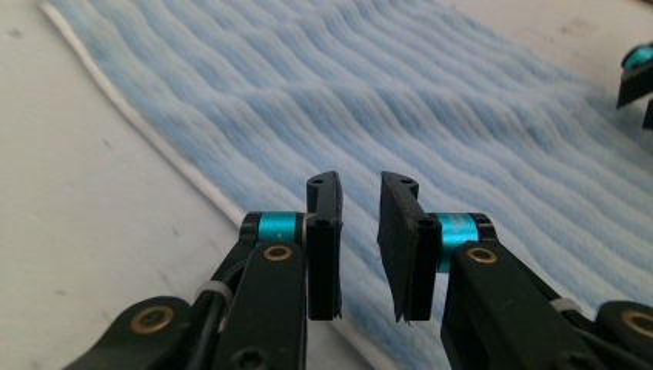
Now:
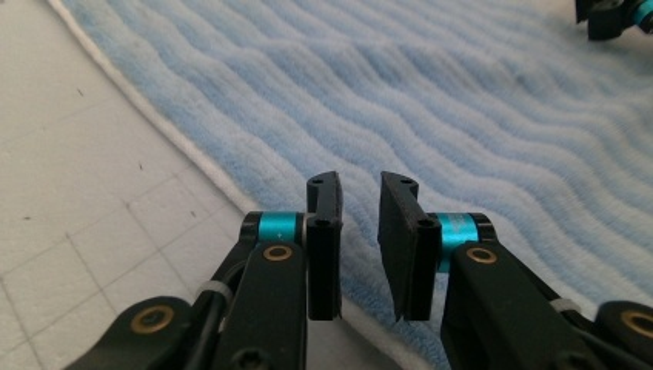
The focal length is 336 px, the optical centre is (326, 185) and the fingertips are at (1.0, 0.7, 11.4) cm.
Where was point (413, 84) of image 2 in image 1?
[431, 132]
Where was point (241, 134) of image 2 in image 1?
[267, 183]
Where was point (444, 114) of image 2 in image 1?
[460, 163]
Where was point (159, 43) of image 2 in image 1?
[177, 84]
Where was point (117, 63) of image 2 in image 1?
[134, 103]
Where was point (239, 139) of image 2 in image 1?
[265, 187]
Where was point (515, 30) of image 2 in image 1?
[521, 76]
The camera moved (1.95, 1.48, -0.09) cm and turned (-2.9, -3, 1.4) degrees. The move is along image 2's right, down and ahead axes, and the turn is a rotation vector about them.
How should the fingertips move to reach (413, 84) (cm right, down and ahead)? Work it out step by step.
In image 1: (431, 132)
Lens distortion: small
Corrected for the turn = (431, 132) rotated by (2.9, 3, -1.4) degrees = (450, 110)
Parallax in x = 450 - 413 = 37 px
Pixels from centre = 450 - 326 = 124 px
Depth = (focal length · move right - pixels from centre · move ahead) / parallax = (336 · 1.95 - 124 · (-0.09)) / 37 = (655.2 - (-11.16)) / 37 = 666.36 / 37 = 18.0 cm
Right of the camera = (x - centre x) · depth / focal length = (413 - 326) · 18.0 / 336 = 4.7 cm
Down from the camera = (y - centre y) · depth / focal length = (84 - 185) · 18.0 / 336 = -5.4 cm
Offset = (right, down, depth) - fingertips = (4.7, -5.4, 18.0) - (1.0, 0.7, 11.4) = (3.7, -6.1, 6.6) cm
Between the fingers? no
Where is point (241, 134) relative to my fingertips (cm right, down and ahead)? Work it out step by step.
In image 1: (267, 183)
Lens distortion: small
Corrected for the turn = (267, 183) rotated by (2.9, 3, -1.4) degrees = (285, 167)
Parallax in x = 285 - 241 = 44 px
Pixels from centre = 285 - 326 = -41 px
Depth = (focal length · move right - pixels from centre · move ahead) / parallax = (336 · 1.95 - (-41) · (-0.09)) / 44 = (655.2 - 3.69) / 44 = 651.51 / 44 = 14.8 cm
Right of the camera = (x - centre x) · depth / focal length = (241 - 326) · 14.8 / 336 = -3.7 cm
Down from the camera = (y - centre y) · depth / focal length = (134 - 185) · 14.8 / 336 = -2.2 cm
Offset = (right, down, depth) - fingertips = (-3.7, -2.2, 14.8) - (1.0, 0.7, 11.4) = (-4.7, -2.9, 3.4) cm
Between the fingers? no
